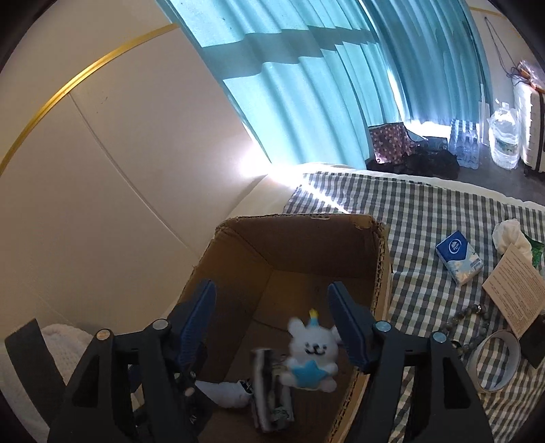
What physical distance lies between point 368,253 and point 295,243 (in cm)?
9.7

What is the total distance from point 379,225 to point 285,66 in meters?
0.793

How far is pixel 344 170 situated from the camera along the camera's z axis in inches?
17.66

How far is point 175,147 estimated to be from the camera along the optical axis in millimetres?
434

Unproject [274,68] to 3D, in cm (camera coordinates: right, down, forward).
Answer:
(1.1, -61.7, 64.2)

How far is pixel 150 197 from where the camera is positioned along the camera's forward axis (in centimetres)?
42.5

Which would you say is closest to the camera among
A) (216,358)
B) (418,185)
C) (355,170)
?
(216,358)

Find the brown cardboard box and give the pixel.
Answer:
[380,259]

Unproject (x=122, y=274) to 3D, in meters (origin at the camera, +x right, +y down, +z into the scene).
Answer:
(-0.362, 0.113, 0.407)

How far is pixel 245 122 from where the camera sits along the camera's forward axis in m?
0.596

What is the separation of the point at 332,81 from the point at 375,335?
105.3 cm

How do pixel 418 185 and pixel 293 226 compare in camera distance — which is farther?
pixel 418 185

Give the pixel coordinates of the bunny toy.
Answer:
(312, 354)

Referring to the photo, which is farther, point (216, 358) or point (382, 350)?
point (216, 358)

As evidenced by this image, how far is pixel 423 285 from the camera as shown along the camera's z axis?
9.10 inches

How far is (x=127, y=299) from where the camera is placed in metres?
0.421

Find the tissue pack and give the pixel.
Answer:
(458, 261)

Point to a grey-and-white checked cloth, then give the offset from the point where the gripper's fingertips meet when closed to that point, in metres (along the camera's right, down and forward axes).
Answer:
[429,218], offset (0.261, -0.053, 0.149)

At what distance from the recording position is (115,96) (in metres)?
0.300

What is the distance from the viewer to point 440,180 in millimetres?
303

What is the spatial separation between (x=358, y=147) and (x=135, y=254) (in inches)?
44.15
